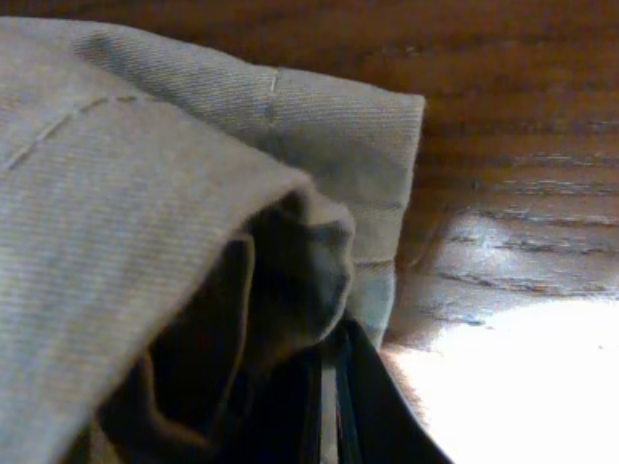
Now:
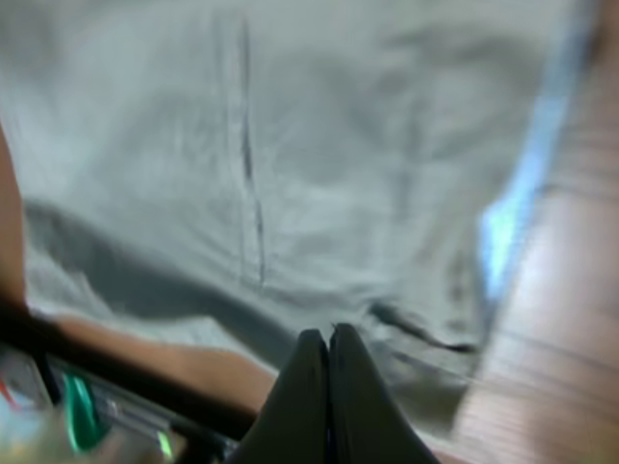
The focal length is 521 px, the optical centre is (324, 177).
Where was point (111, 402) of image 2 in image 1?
out of view
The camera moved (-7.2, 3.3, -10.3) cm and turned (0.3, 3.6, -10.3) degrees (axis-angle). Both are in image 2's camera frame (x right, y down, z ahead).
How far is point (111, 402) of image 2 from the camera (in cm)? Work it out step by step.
In image 1: out of view, so can't triangulate
Depth by eye ≈ 39.8 cm
